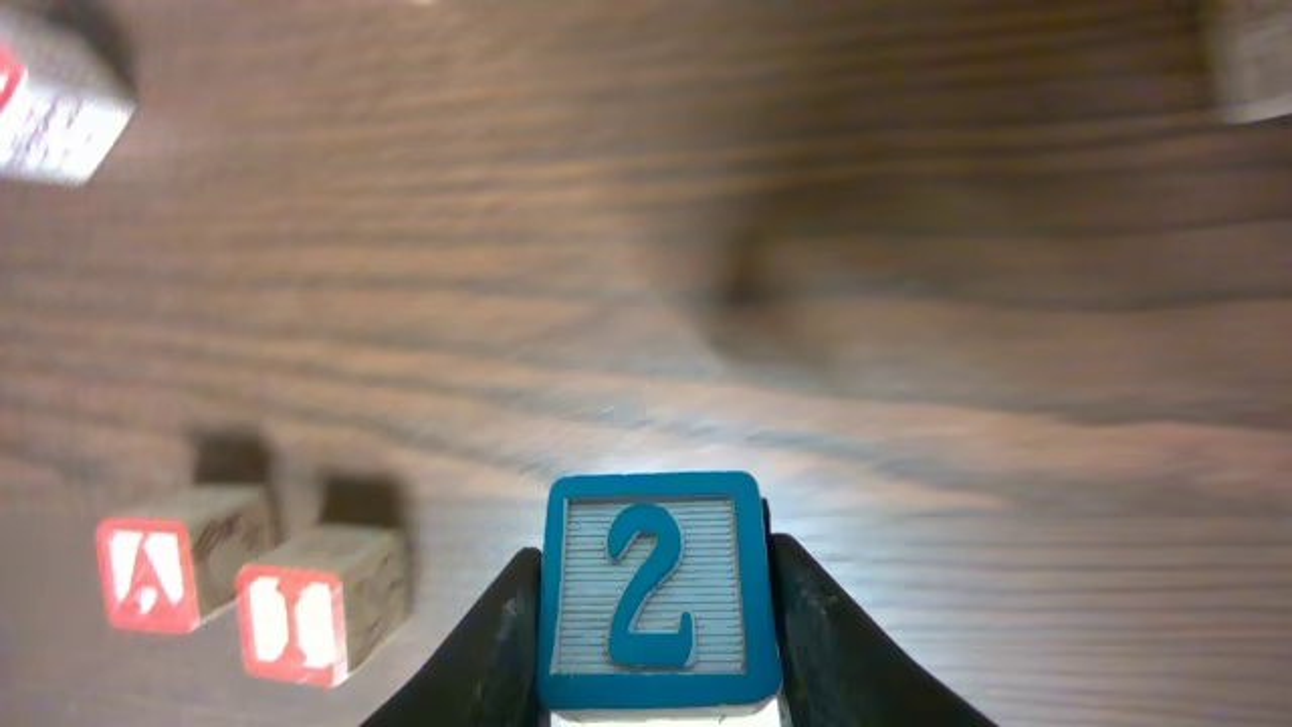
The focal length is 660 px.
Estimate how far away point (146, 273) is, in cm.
20.1
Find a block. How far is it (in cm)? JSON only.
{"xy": [326, 592], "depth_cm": 16.5}
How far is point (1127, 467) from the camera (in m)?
0.147
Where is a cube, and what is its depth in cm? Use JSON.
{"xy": [176, 544], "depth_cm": 17.4}
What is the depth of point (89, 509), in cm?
21.8
